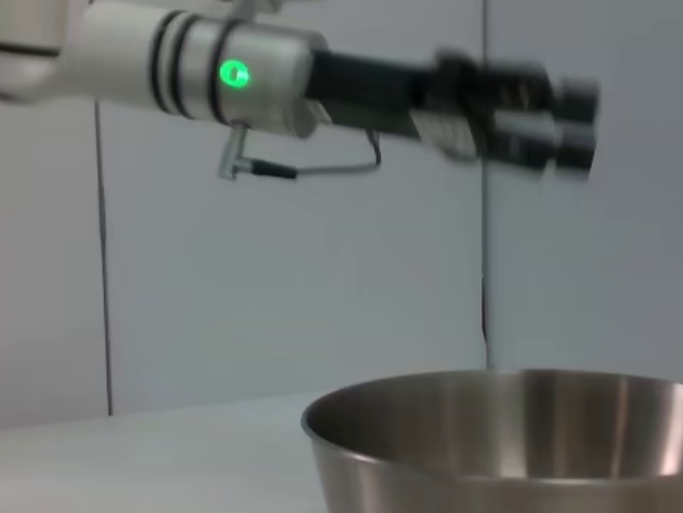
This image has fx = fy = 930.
Prompt: The point at (488, 485) or the point at (200, 310), farther from camera? Reply in plain English.
Response: Seen from the camera, of the point at (488, 485) and the point at (200, 310) the further one is the point at (200, 310).

Prompt: The point at (288, 51) or the point at (618, 53), farther from camera? Reply in plain English.
Response: Seen from the camera, of the point at (288, 51) and the point at (618, 53) the further one is the point at (618, 53).

Prompt: The point at (64, 506) or the point at (76, 188), farther from camera? Reply in plain English.
Response: Seen from the camera, of the point at (64, 506) and the point at (76, 188) the further one is the point at (76, 188).

Prompt: I'd like the distance from the camera to the point at (106, 321). Answer in mm. Reply in plain English.
Response: The picture puts the point at (106, 321) at a depth of 860 millimeters.

Prompt: Give an estimate of the distance between the point at (618, 53) and the point at (64, 506). Answer in mm. Reply in plain English.
Response: A string stretched from the point at (618, 53) to the point at (64, 506) would measure 581 millimeters.

